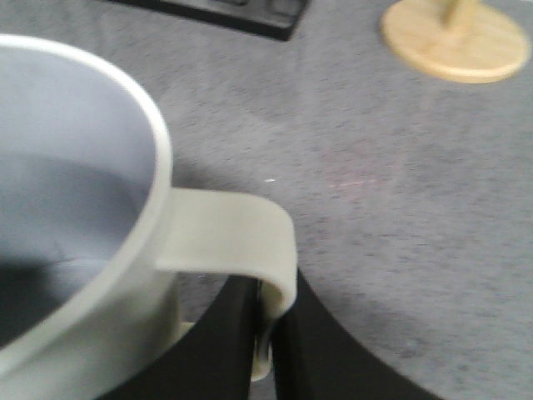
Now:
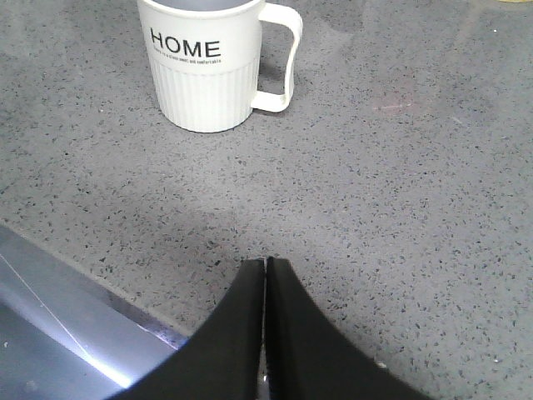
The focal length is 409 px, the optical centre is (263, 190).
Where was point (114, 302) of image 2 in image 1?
out of view
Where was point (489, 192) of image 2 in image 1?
out of view
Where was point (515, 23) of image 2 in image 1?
[497, 121]
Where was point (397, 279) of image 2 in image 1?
out of view
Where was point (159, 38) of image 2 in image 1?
out of view
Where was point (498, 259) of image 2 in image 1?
out of view
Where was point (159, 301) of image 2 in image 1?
out of view
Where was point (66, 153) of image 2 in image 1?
out of view
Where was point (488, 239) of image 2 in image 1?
out of view
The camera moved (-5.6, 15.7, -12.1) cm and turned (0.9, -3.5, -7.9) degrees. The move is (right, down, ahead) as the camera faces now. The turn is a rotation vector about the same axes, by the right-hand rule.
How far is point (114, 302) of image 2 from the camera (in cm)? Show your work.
Match in image 1: out of view, so can't triangulate
Estimated depth: about 23.4 cm
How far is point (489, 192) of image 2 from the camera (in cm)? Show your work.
Match in image 1: out of view, so can't triangulate
Estimated depth: about 29.4 cm
